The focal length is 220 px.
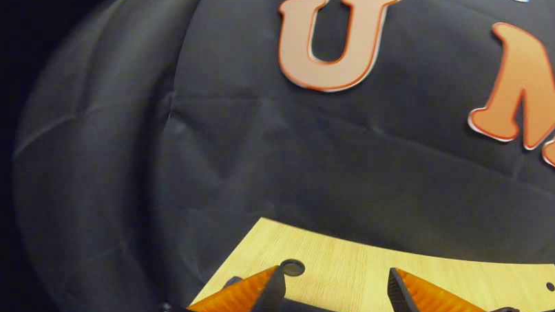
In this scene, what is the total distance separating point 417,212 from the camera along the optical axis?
0.41m

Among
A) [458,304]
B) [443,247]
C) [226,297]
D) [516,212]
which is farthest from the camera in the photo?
[443,247]

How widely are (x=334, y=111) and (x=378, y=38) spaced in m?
0.20

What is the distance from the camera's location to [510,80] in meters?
0.21

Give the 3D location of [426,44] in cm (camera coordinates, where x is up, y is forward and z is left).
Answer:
(26.0, 29.9, -25.6)

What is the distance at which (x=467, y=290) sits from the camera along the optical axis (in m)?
0.29

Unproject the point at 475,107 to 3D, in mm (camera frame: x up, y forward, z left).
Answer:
(123, 281, -356)

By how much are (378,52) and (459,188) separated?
369 mm

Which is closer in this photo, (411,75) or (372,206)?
(411,75)

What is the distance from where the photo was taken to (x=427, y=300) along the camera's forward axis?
7.3 centimetres

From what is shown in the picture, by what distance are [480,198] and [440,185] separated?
0.362ft

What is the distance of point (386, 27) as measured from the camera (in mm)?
330

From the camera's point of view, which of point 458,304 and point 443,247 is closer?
point 458,304

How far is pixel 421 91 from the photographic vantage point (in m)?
0.34

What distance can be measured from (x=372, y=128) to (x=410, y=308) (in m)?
0.40

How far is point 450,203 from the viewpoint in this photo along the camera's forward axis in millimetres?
363

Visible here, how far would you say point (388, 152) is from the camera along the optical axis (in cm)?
40.9

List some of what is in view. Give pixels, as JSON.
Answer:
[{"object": "table", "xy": [464, 281]}]
